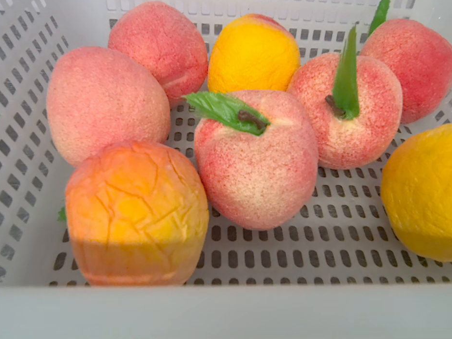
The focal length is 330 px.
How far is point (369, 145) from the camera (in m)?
0.193
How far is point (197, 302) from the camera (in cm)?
7.2
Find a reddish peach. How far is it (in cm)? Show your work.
Pixel: (418, 54)
Edges: (389, 20), (439, 103)
Span in the image = sqrt((439 - 389)^2 + (103 - 20)^2) = 97 px
Physical span ≈ 6.6 cm
Distance from the camera = focal length * physical span / span in the image = 330 * 6.6 / 97 = 22.5 cm
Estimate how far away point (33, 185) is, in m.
0.184
